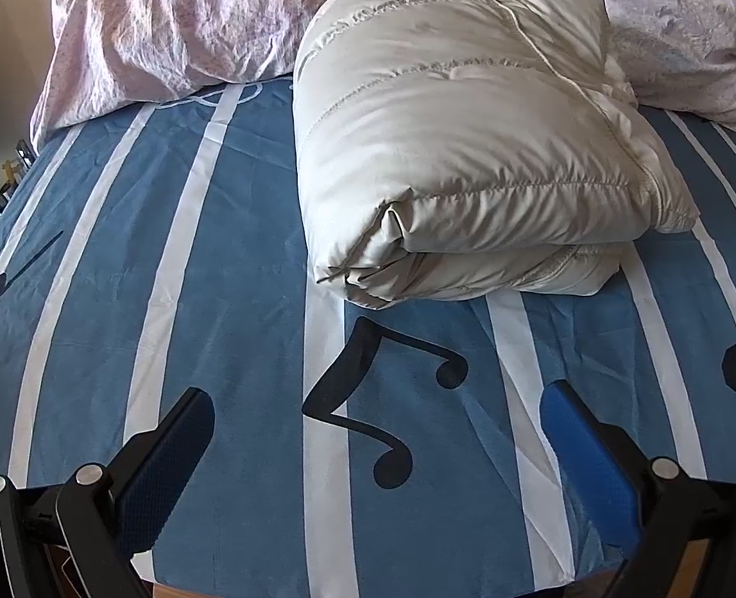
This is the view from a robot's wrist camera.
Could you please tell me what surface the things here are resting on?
They are resting on a bed covered with a striped sheet.
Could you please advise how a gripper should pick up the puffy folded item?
Pinch a thick folded edge firmly and lift slowly, supporting it from below if possible so that it doesn't unfold.
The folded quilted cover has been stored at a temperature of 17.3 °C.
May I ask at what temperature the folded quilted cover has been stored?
It has been stored at 17.3 °C.
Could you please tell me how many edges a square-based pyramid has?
Eight edges
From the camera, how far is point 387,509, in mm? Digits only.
207
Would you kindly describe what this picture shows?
A folded cream quilted cover lies on a blue and white striped sheet with black musical notes, with pinkish patterned pillows behind it and two gripper fingers in the foreground.
